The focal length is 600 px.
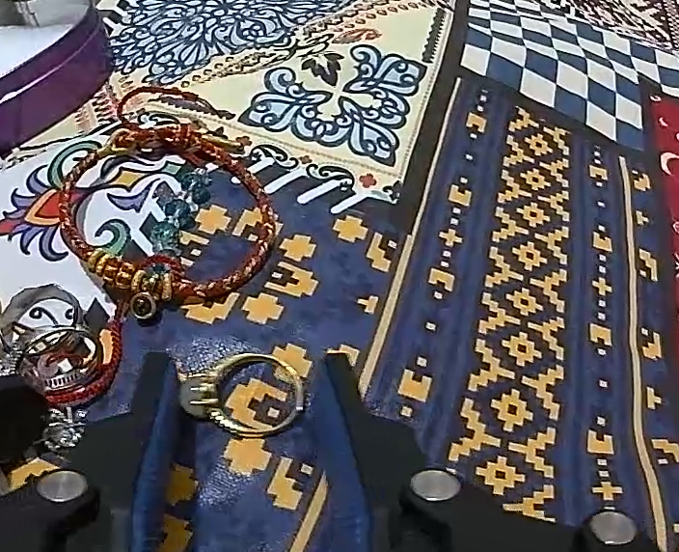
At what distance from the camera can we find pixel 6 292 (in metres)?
0.14

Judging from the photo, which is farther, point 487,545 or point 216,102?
point 216,102

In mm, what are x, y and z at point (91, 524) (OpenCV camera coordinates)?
(-32, 35, 72)

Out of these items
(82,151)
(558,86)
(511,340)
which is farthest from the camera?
(558,86)

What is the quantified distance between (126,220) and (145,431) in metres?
0.08

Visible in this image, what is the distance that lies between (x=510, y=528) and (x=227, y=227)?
0.365 feet

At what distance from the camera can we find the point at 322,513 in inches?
4.25

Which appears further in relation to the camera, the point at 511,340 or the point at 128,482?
the point at 511,340

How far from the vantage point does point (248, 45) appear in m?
0.25

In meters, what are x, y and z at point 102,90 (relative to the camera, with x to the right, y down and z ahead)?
(-0.106, -0.084, 0.246)

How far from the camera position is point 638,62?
0.824 feet

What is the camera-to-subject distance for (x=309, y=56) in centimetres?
20.1

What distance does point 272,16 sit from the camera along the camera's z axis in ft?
0.84

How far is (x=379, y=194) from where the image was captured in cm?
17.4

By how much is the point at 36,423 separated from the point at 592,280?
152 millimetres

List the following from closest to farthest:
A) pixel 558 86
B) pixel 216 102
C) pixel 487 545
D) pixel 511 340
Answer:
pixel 487 545
pixel 511 340
pixel 216 102
pixel 558 86

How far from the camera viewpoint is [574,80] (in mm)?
222

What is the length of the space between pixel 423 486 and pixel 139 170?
125mm

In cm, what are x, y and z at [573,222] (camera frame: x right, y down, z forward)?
(7.7, -1.6, 18.3)

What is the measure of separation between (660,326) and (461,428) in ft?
0.26

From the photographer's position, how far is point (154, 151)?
17.1cm

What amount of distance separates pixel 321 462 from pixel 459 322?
0.05 meters

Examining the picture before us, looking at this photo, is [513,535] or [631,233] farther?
[631,233]
